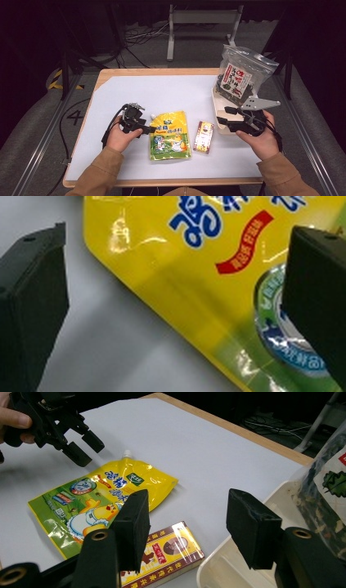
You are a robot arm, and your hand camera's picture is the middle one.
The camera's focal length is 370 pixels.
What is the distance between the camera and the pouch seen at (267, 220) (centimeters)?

14.8 centimeters

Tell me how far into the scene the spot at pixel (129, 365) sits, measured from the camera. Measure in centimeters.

13.1 centimeters

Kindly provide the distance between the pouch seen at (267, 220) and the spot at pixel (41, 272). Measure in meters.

0.099 meters

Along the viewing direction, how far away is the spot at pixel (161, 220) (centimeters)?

13.3 centimeters

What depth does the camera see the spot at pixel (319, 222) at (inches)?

5.8 inches

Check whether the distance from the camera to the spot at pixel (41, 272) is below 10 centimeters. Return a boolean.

True

